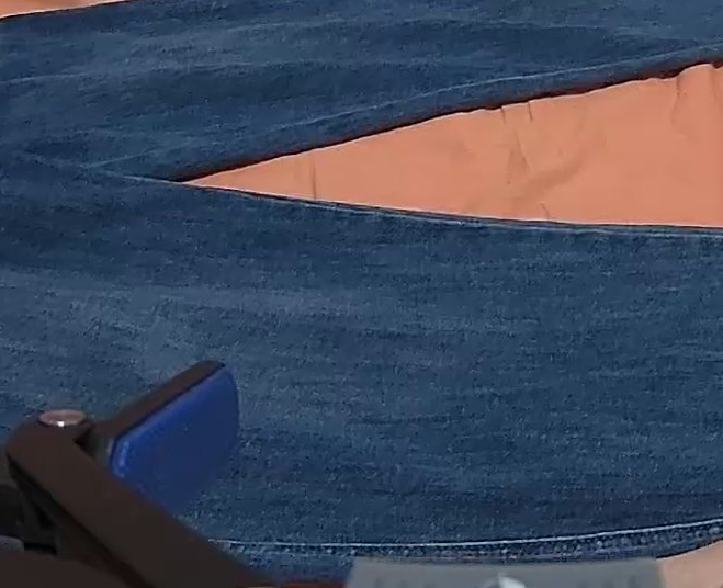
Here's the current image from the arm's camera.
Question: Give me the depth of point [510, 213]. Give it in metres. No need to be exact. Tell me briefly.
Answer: 0.50 m from the camera.

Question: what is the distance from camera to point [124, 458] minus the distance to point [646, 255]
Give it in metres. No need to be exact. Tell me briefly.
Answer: That's about -0.35 m.

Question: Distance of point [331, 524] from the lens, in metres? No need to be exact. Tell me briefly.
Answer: Its depth is about 0.36 m.

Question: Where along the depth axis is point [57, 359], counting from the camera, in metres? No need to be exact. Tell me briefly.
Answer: Looks like 0.42 m.

